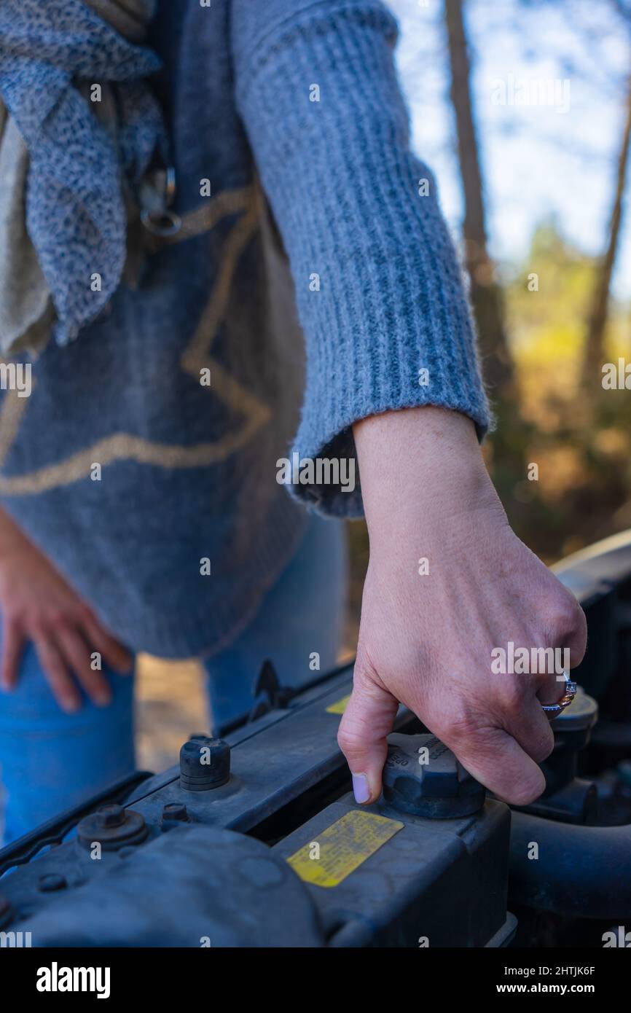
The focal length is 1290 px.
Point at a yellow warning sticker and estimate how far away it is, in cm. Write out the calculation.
Pixel: (342, 847)
Endpoints: (298, 874), (397, 820)
Span in the image = √((397 − 298)² + (874 − 820)²) = 113 px
Real span ≈ 5.0 cm
Distance from the camera = focal length × real span / span in the image = 1290 × 5.0 / 113 = 57.1 cm
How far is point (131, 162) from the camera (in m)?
0.819
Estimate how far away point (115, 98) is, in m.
0.814
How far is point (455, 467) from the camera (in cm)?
60.1
